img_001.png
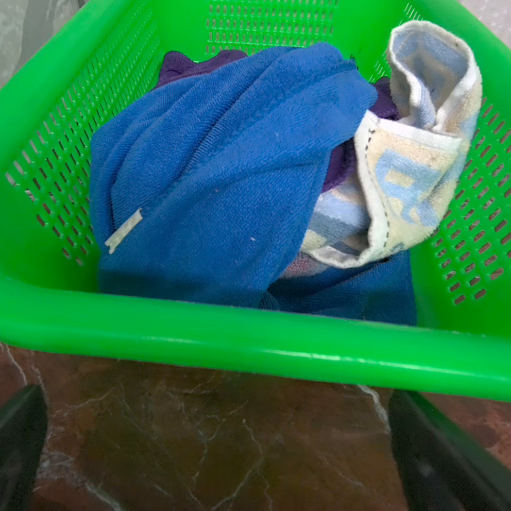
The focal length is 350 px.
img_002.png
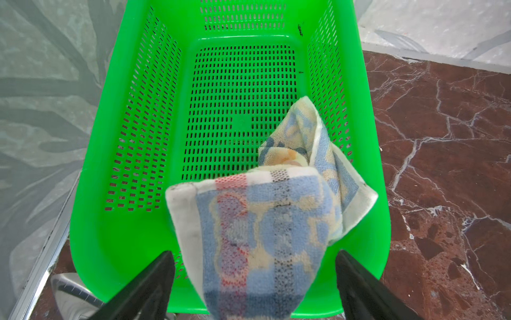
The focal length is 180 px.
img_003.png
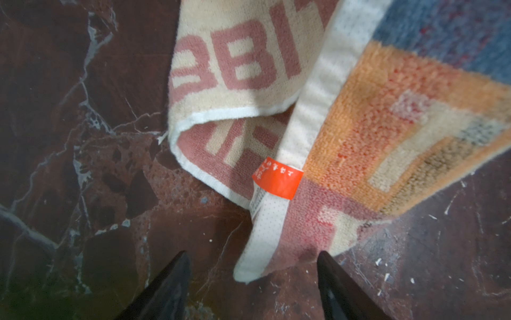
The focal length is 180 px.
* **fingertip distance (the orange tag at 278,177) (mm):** 45
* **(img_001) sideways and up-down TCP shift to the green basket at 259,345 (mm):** 11 right, 19 up
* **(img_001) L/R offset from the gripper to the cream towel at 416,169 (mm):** 107 right
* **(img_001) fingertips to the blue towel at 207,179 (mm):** 79
